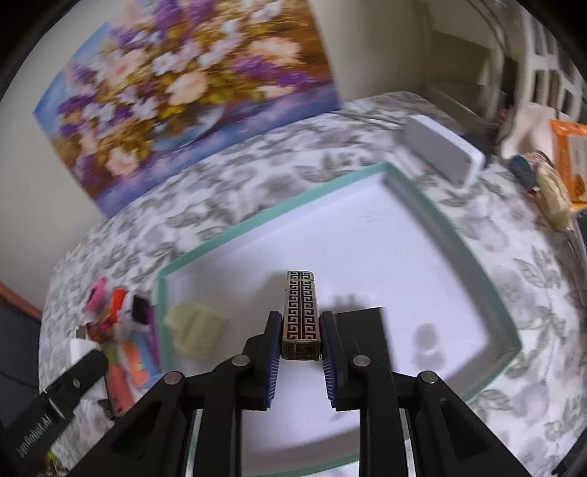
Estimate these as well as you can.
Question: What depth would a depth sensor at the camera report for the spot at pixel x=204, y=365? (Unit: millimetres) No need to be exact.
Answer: 189 millimeters

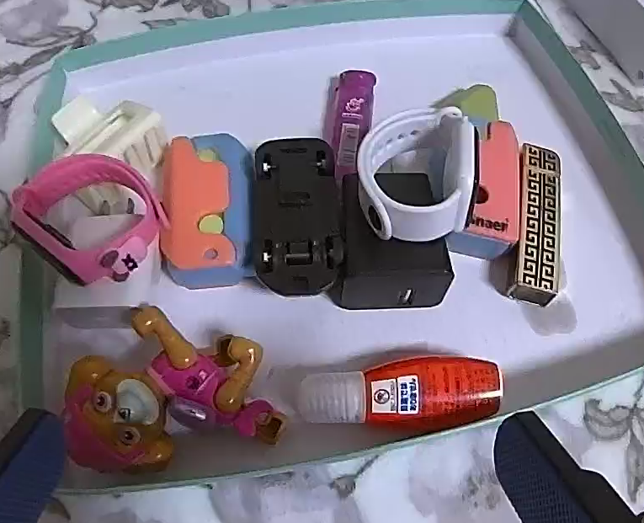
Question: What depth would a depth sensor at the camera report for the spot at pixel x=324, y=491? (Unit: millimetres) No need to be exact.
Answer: 182 millimeters

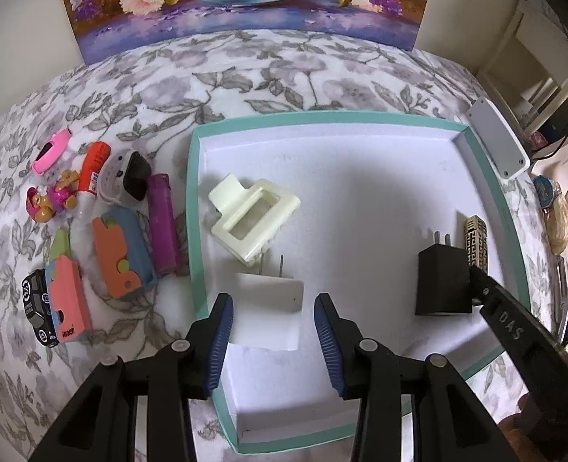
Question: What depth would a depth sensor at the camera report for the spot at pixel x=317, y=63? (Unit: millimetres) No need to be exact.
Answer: 245 millimeters

